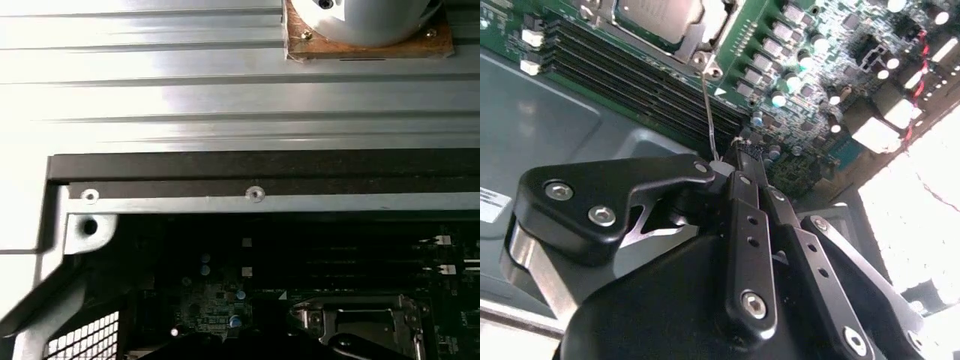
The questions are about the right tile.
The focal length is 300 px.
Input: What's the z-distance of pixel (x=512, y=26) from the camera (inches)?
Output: About 7.4 in.
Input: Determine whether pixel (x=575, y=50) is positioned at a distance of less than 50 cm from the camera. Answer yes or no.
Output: yes
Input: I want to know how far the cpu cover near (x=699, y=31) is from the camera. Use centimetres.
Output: The camera is 17.2 cm from the cpu cover near (x=699, y=31).
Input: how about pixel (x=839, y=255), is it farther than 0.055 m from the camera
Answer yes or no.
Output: yes
